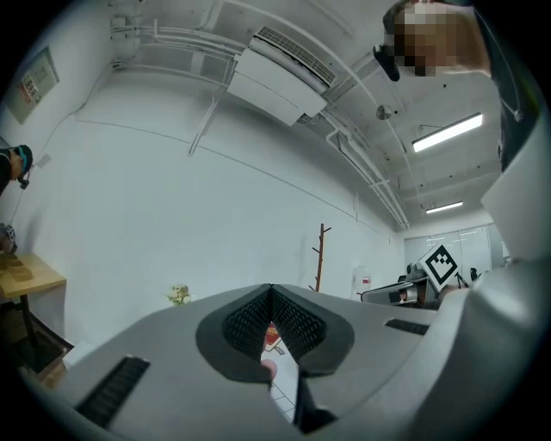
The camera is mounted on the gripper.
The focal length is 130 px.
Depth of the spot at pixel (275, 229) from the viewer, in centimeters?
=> 120.2
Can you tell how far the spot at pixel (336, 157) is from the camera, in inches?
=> 86.7
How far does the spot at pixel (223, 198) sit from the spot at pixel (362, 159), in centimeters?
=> 200.8
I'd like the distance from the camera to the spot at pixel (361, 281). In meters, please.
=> 1.604
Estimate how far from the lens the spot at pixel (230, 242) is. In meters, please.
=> 0.972
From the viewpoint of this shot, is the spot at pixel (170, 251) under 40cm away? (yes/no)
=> No
